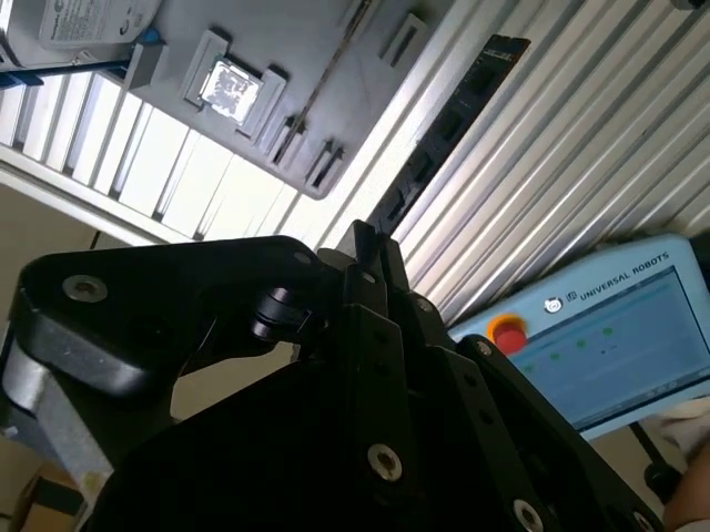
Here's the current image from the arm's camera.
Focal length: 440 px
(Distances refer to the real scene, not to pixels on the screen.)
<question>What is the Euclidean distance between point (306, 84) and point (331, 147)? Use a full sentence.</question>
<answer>Point (331, 147) lies at a distance from point (306, 84) of about 5.1 cm.</answer>
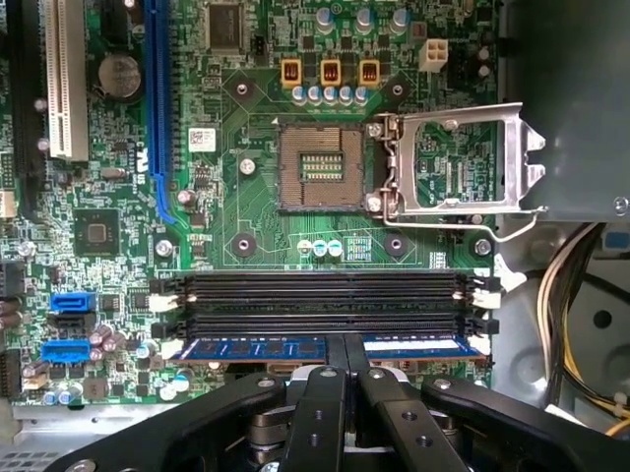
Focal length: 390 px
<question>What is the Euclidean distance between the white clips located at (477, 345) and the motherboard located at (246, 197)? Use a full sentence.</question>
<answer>The motherboard located at (246, 197) lies at a distance from the white clips located at (477, 345) of about 13.1 cm.</answer>
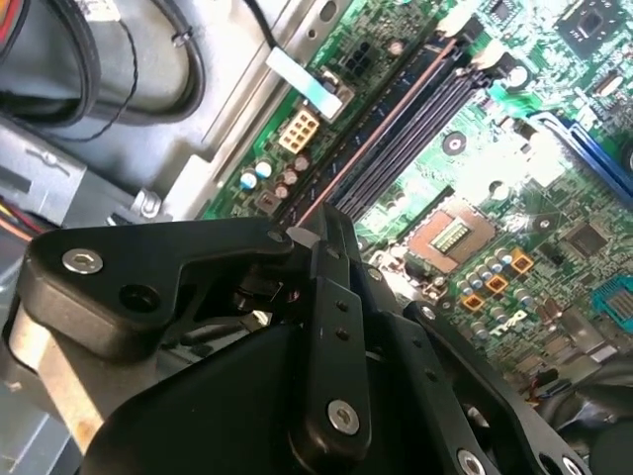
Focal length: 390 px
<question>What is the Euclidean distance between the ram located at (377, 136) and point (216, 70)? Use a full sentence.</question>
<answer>Point (216, 70) lies at a distance from the ram located at (377, 136) of about 8.9 cm.</answer>
